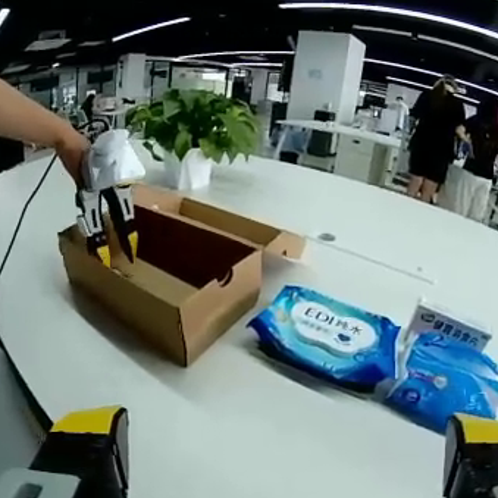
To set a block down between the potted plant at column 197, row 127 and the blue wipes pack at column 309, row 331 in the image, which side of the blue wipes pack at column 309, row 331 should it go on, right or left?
left

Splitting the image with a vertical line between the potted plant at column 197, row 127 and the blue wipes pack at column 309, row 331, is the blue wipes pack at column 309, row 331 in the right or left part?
right

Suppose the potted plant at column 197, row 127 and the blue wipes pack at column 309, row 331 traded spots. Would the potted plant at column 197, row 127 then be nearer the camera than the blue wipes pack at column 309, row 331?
yes

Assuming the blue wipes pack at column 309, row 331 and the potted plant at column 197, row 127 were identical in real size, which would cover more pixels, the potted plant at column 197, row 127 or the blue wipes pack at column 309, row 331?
the blue wipes pack

